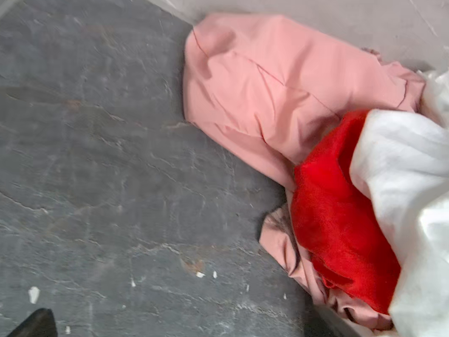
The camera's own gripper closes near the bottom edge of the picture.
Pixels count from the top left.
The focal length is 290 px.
Input: What distance lies between the red cloth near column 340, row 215 and the tips of the gripper? I need it in cm.
Output: 20.0
